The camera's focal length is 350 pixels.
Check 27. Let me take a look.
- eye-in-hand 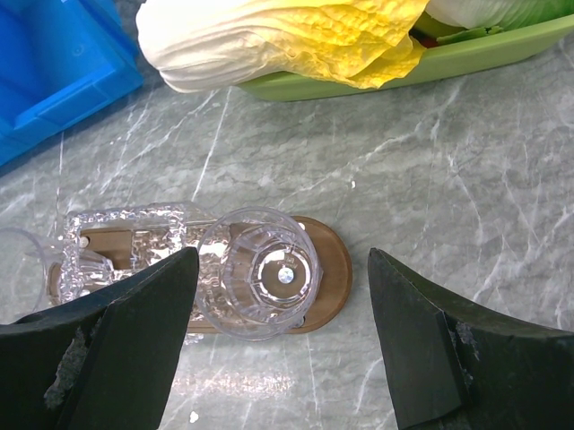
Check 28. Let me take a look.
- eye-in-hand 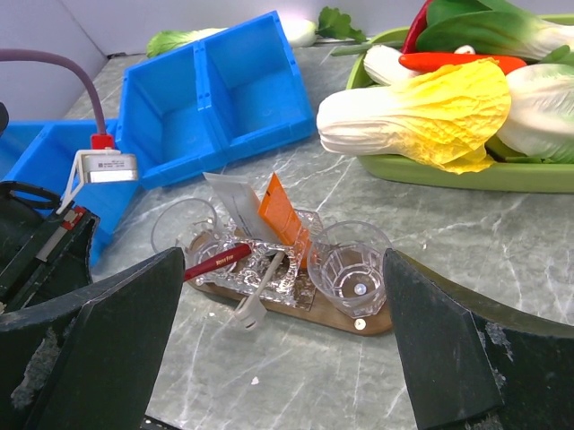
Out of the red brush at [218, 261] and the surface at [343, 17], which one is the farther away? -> The surface at [343, 17].
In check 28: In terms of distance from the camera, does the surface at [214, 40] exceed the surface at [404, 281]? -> Yes.
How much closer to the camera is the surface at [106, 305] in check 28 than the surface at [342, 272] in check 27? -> 20.8 centimeters.
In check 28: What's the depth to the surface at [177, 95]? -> ~70.5 centimeters.
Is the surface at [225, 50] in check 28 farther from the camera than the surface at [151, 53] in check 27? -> Yes.
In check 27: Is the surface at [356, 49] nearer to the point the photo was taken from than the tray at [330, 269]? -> Yes.
